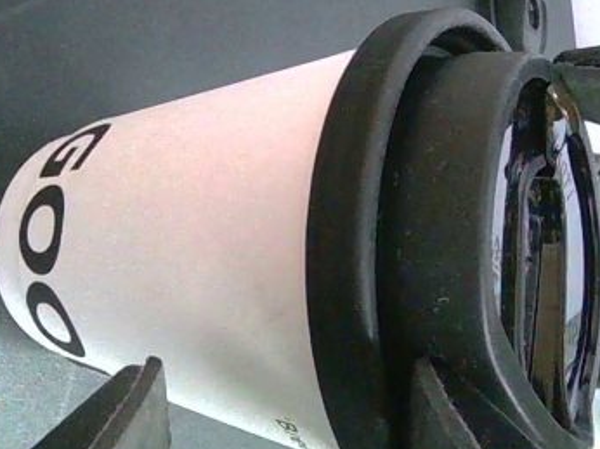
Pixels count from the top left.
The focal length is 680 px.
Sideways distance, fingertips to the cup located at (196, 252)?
Roughly 15 mm to the left for the cup located at (196, 252).

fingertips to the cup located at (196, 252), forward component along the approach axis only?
Roughly 21 mm ahead of the tips.

